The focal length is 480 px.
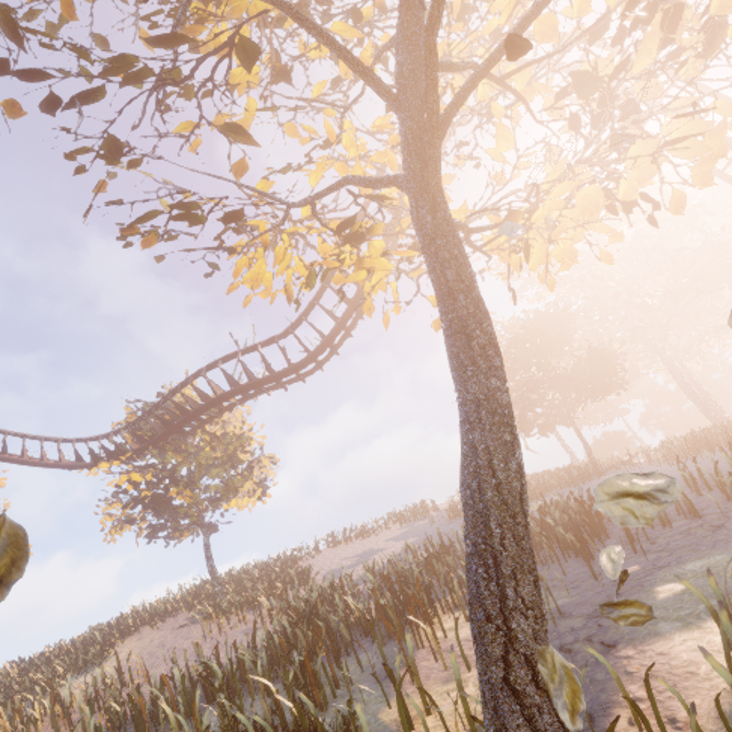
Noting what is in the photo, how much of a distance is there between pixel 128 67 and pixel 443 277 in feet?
12.0

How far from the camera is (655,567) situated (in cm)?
876

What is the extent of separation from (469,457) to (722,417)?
1689 inches

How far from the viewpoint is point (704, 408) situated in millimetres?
38028

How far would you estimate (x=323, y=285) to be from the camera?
1891 cm

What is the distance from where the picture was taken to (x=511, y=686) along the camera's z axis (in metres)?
3.20

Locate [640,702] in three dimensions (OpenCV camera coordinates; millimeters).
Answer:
(2878, 3536, 4914)

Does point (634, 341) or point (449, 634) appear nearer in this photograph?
point (449, 634)

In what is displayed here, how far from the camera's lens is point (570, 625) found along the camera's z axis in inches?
297

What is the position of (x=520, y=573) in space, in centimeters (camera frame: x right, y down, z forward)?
(109, 147, 335)

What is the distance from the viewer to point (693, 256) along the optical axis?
37749 millimetres

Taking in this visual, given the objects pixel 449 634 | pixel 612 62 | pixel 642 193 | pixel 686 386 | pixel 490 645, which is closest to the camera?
pixel 490 645

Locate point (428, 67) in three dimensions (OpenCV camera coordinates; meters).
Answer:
(0.48, -2.30, 3.86)

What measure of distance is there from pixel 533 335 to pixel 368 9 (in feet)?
92.6

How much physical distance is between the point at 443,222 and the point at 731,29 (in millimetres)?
6237

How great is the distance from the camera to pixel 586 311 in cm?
3949

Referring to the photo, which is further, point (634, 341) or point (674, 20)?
point (634, 341)

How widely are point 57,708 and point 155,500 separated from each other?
10.3 m

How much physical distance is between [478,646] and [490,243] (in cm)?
557

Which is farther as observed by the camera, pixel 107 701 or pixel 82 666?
pixel 82 666

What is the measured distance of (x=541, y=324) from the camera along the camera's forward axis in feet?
118

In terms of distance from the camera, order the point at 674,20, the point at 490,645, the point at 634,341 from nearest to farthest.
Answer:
the point at 490,645 < the point at 674,20 < the point at 634,341

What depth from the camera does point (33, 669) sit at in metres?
20.2
